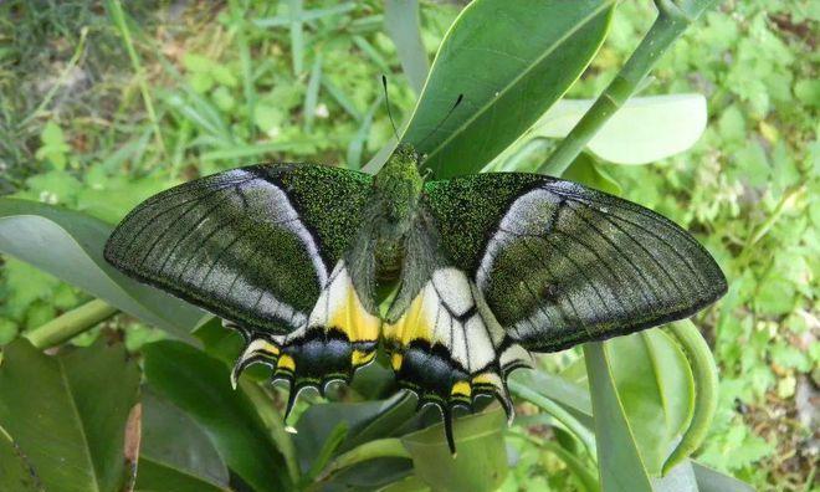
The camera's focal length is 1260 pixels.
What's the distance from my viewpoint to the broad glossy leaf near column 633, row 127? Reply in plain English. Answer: I'd say 232 mm.
